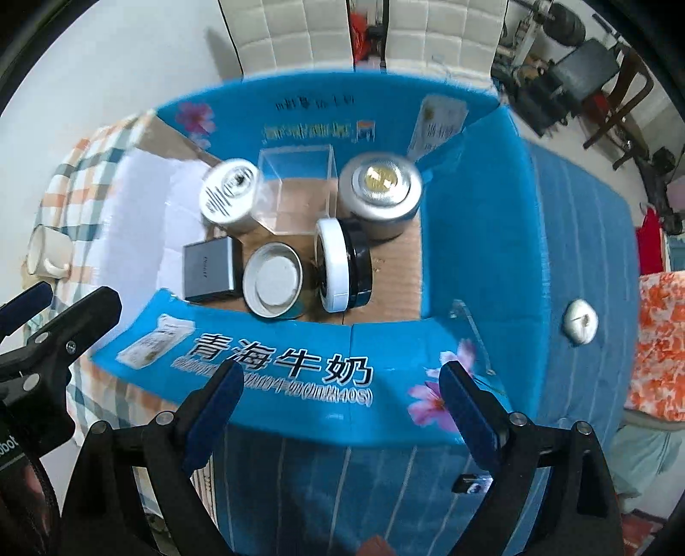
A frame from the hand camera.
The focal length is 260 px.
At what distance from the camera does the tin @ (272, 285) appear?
around 7.7in

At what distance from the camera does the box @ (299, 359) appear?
around 6.9in

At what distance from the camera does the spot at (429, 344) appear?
around 7.2in

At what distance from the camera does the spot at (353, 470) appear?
around 7.8in

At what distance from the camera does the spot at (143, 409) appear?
around 8.5in

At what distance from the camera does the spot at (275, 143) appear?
around 8.2in

